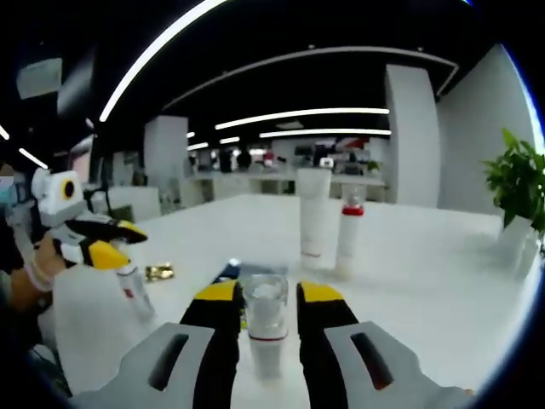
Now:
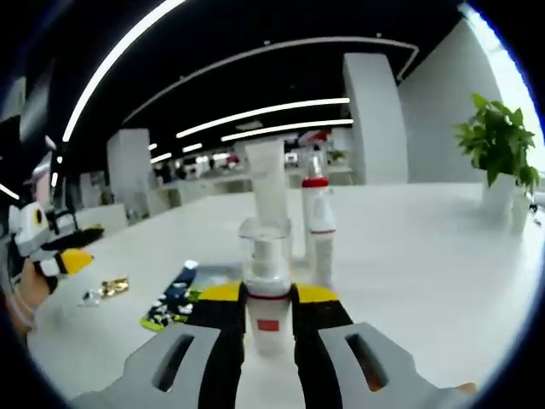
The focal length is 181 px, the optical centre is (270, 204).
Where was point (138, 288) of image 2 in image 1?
[183, 277]
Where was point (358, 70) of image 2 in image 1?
[399, 82]
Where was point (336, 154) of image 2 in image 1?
[372, 165]
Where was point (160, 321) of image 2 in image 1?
hidden
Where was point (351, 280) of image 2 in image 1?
[368, 294]
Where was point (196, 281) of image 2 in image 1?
[239, 277]
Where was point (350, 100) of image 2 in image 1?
[389, 111]
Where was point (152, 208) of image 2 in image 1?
[184, 194]
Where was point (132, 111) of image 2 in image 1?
[172, 99]
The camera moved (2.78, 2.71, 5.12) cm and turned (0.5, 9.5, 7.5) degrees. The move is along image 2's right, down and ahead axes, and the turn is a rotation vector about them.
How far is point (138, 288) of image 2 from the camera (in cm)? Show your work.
Match in image 1: (183, 277)
Lens distortion: too large to triangulate
Estimated depth ≈ 22.5 cm
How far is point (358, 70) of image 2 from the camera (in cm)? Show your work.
Match in image 1: (399, 82)
Lens distortion: too large to triangulate
Estimated depth ≈ 189.8 cm
